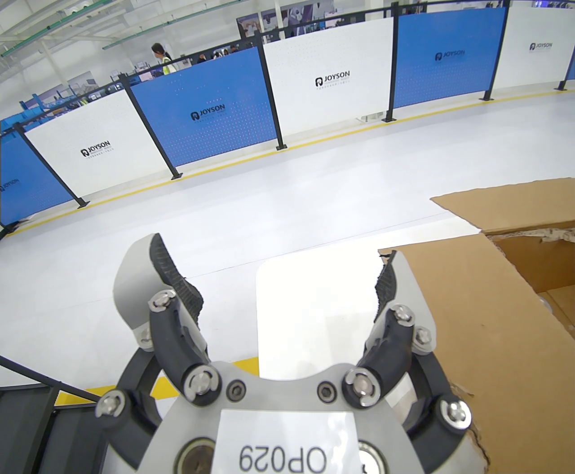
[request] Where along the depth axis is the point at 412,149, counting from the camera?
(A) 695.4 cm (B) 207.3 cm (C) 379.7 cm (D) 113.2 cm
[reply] B
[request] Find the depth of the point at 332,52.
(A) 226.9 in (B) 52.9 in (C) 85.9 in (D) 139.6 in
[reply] C
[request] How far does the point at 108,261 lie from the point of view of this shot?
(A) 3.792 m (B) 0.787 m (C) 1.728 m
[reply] C
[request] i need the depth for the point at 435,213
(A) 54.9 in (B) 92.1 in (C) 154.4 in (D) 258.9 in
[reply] A
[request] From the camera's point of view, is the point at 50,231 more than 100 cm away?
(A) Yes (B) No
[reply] A
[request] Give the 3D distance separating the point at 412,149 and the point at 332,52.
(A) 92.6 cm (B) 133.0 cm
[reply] B
